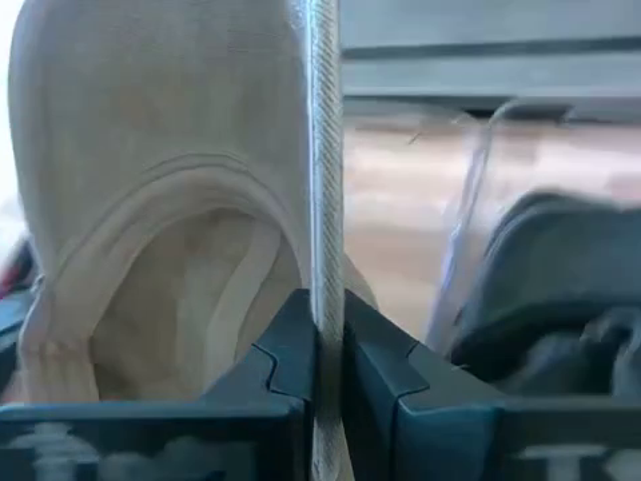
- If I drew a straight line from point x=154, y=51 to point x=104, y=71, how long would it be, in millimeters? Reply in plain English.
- The estimated distance from point x=104, y=71 to point x=154, y=51 is 20 mm.
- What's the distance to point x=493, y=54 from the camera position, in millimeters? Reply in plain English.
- The scene depth at point x=493, y=54 is 468 mm.
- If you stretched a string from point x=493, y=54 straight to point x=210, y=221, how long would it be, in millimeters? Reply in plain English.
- The distance separating point x=493, y=54 and point x=210, y=221 is roughly 421 mm.
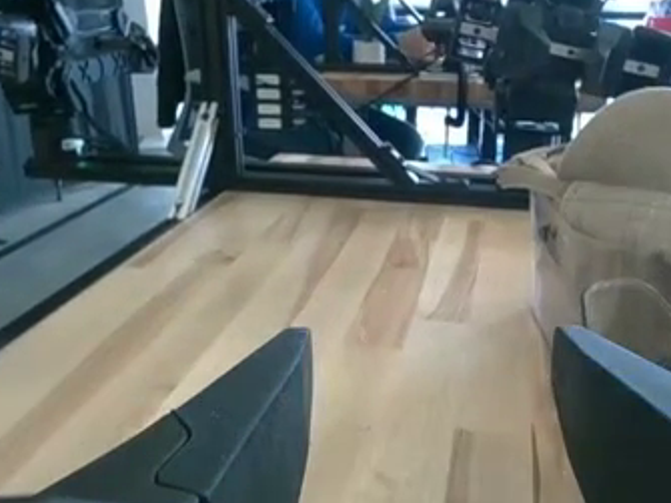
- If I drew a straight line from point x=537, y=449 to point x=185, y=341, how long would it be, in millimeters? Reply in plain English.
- The estimated distance from point x=185, y=341 to point x=537, y=449 is 255 mm.
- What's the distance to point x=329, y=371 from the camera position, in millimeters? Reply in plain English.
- The scene depth at point x=329, y=371 is 432 mm.
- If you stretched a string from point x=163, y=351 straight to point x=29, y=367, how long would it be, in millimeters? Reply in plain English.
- The distance separating point x=163, y=351 and point x=29, y=367 is roughly 86 mm.
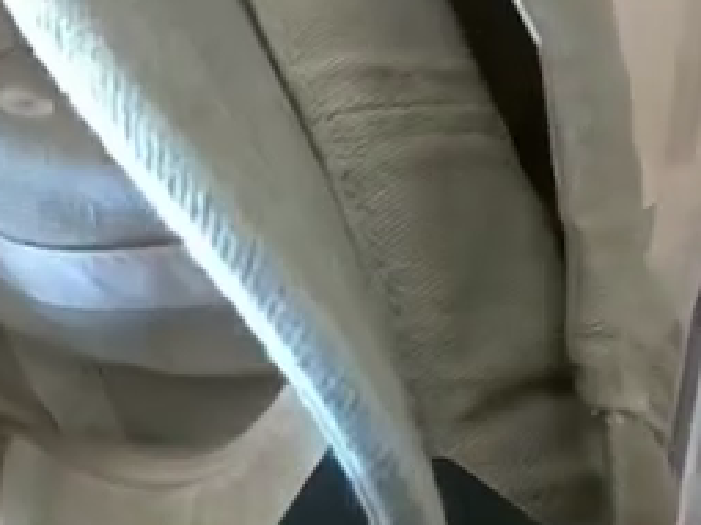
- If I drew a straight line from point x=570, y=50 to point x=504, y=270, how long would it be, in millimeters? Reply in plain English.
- The estimated distance from point x=504, y=270 to point x=570, y=50 is 27 mm.
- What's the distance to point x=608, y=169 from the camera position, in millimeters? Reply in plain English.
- The scene depth at point x=608, y=169 is 108 mm.
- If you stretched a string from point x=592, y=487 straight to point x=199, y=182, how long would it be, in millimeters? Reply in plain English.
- The distance separating point x=592, y=487 and point x=199, y=182 is roughly 64 mm.
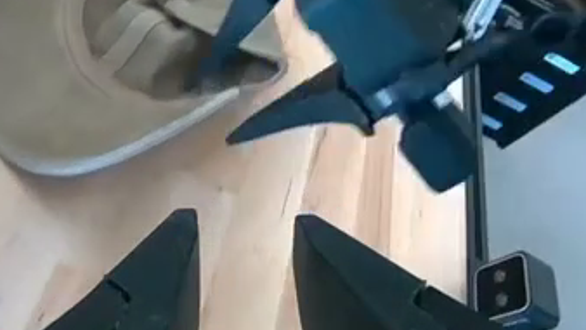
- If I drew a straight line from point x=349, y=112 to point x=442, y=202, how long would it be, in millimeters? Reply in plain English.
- The estimated distance from point x=442, y=202 to point x=349, y=112 is 253 mm.
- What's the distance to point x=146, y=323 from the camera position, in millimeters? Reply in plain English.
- The scene depth at point x=146, y=323 is 63 mm.
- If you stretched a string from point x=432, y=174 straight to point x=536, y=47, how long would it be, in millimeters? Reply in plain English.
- The distance separating point x=432, y=174 and point x=536, y=47 is roughly 85 mm.
